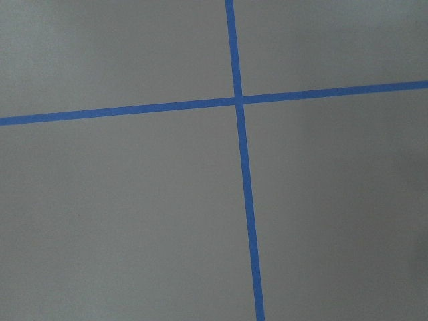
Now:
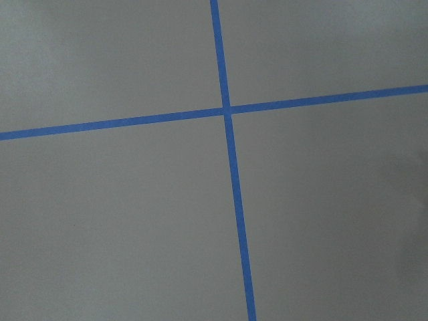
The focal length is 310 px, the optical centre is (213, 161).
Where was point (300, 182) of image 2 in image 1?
[313, 176]
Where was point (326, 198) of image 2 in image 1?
[339, 194]
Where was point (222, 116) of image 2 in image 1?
[234, 106]
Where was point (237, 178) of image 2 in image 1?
[247, 171]
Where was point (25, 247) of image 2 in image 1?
[28, 236]
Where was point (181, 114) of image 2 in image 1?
[191, 102]
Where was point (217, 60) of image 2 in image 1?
[230, 47]
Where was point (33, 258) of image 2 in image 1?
[35, 248]
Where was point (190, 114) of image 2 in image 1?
[200, 102]
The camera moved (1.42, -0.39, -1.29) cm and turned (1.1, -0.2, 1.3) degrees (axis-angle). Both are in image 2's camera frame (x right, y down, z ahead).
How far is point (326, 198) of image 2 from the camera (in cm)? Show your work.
In image 1: (339, 194)
Lens distortion: small
Without the rotation = (339, 194) rotated by (-1.1, 0.2, -1.3) degrees = (341, 197)
Disparity in x = 341 - 326 = 15 px
Pixels from centre = 341 - 213 = 128 px
Depth = (focal length * move right - pixels from centre * move ahead) / disparity = (310 * 1.42 - 128 * (-1.29)) / 15 = (440.2 - (-165.12)) / 15 = 605.32 / 15 = 40.4 cm
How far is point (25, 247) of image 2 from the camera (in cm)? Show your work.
In image 1: (28, 236)
Lens distortion: small
Without the rotation = (28, 236) rotated by (-1.1, 0.2, -1.3) degrees = (30, 246)
Disparity in x = 30 - 25 = 5 px, too small to triangulate
Depth ~ 39.3 cm
